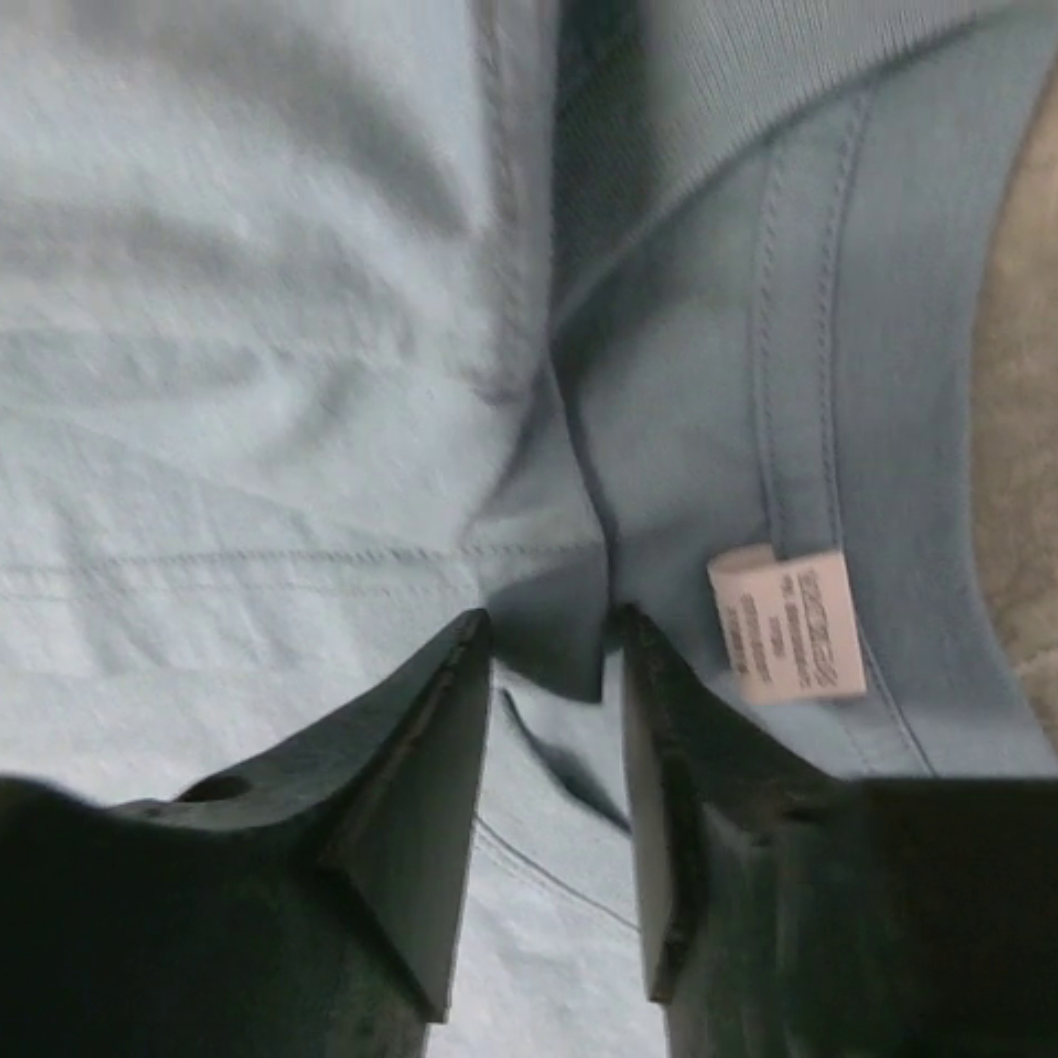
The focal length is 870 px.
In the photo, is the label right or left of the cloth @ x=250, y=380?
right

For reaching the cloth @ x=250, y=380, does the label go up or down in the picture?
up

if the fingers only open to 0.009m, is the label too wide for them?
Yes.

